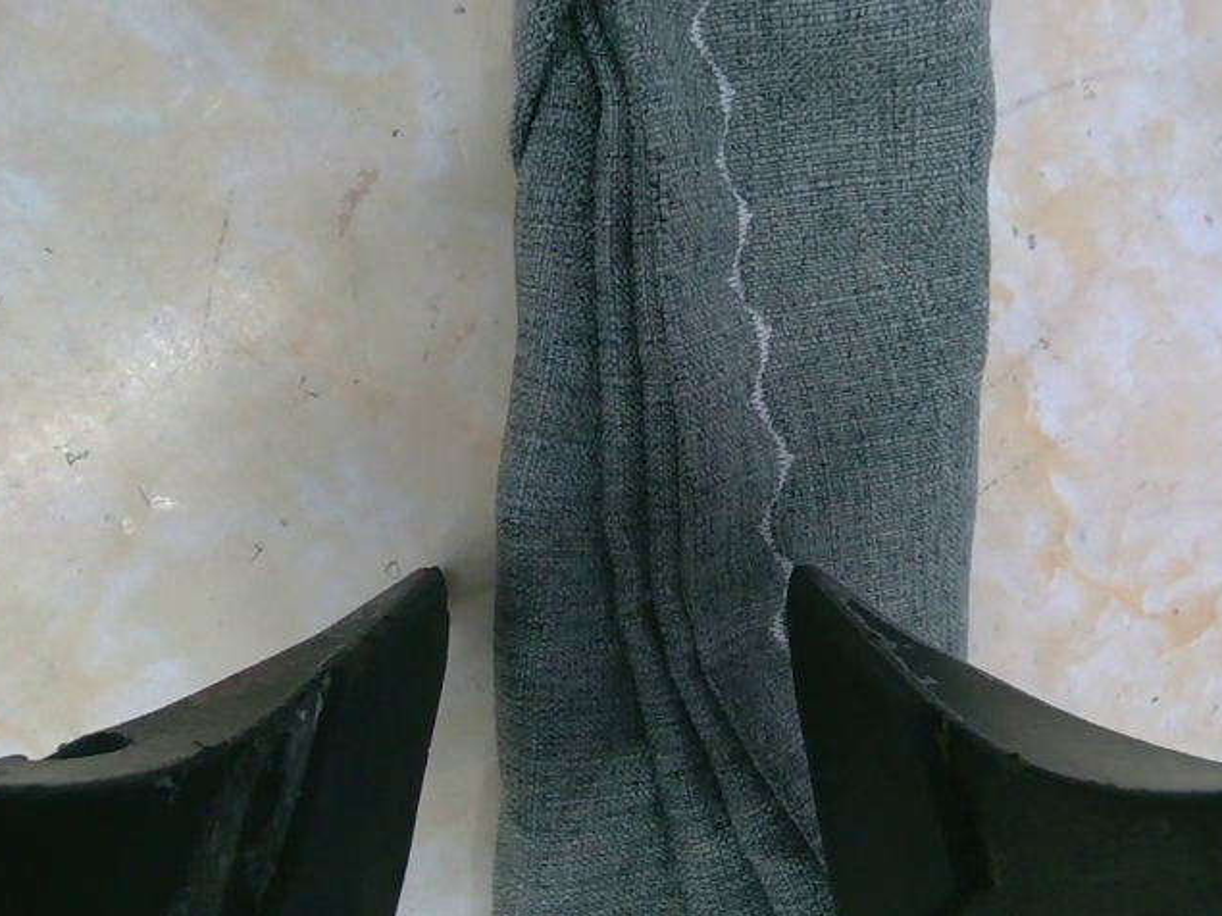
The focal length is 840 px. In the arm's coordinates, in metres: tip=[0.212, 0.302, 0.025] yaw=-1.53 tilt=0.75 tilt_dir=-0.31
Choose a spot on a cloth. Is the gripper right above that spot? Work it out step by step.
Cloth: pixel (753, 135)
Going straight down, the gripper lands at: (615, 582)
Offset right in the picture ≈ 0.021 m
Offset up in the picture ≈ 0.076 m
Picture right, in the arm's axes = (cos(yaw), sin(yaw)) = (cos(-1.53), sin(-1.53)) = (0.041, -0.999)
Picture up, in the arm's axes = (-sin(yaw), cos(yaw)) = (0.999, 0.041)
Move = offset right * picture right + offset up * picture up = 0.021 * (0.041, -0.999) + 0.076 * (0.999, 0.041) = (0.077, -0.018) m
New position = tip + move = (0.212, 0.302) + (0.077, -0.018) = (0.289, 0.284) m
Length of the move = sqrt(0.077^2 + (-0.018)^2) = 0.079 m
Lined up (within 0.02 m)? 0.079 >= 0.02, so no
